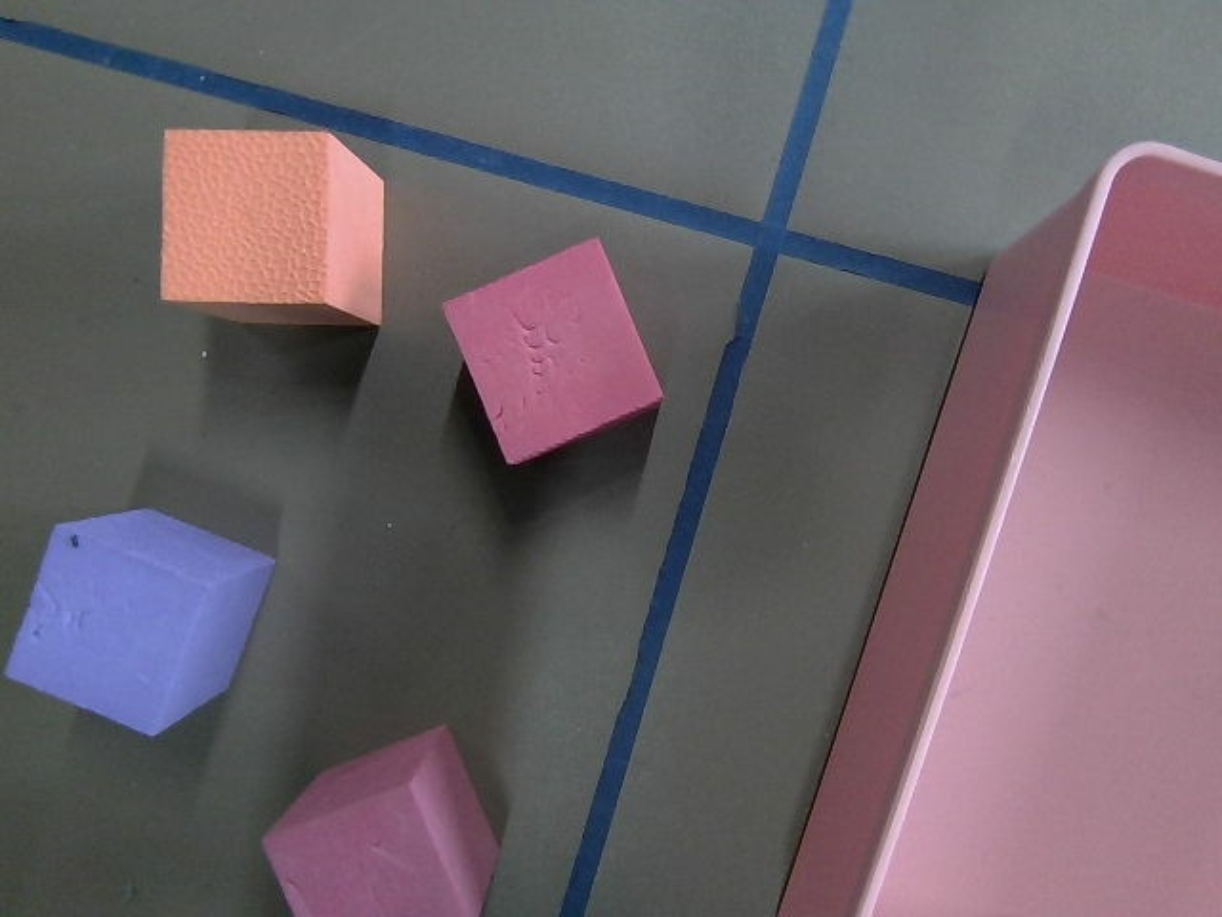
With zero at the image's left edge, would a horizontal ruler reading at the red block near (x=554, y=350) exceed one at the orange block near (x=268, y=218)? Yes
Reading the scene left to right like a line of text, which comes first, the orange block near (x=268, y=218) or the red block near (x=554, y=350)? The orange block
